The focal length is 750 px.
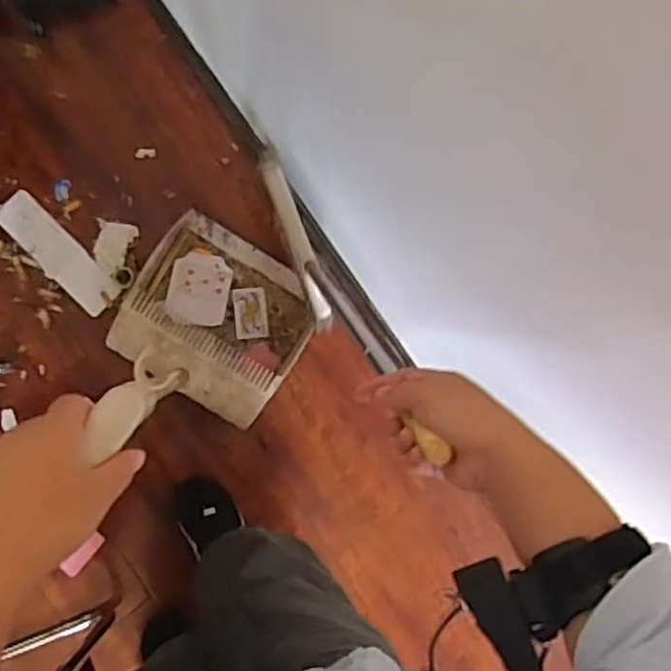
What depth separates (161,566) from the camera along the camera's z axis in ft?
4.023

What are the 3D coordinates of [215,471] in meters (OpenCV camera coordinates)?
(-0.203, 0.228, 1.233)

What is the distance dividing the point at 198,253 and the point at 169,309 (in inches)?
4.24

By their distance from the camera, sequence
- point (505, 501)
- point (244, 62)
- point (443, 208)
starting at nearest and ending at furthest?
1. point (505, 501)
2. point (443, 208)
3. point (244, 62)

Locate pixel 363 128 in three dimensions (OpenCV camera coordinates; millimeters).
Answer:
(29, -247, 926)

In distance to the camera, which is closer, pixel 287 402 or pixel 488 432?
pixel 488 432

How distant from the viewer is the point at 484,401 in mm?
508

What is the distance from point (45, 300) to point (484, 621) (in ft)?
3.140

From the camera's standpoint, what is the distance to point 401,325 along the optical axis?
3.884 feet

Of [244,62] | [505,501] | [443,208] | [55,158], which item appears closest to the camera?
[505,501]

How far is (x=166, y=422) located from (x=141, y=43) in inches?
24.94

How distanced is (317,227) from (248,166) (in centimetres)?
16.9

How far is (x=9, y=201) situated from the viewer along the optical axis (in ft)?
3.882

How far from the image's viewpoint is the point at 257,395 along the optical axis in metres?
1.145

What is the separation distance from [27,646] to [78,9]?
1.028m

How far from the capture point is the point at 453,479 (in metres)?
0.497

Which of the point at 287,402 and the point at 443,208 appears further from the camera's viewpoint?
the point at 287,402

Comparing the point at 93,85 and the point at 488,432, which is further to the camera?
the point at 93,85

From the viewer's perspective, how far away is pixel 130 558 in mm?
1227

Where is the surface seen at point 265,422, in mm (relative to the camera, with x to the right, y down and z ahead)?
(-121, 146, 1247)

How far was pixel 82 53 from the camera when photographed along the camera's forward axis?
122.4 centimetres

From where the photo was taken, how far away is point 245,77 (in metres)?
1.106

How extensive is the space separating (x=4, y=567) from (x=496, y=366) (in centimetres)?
69.8
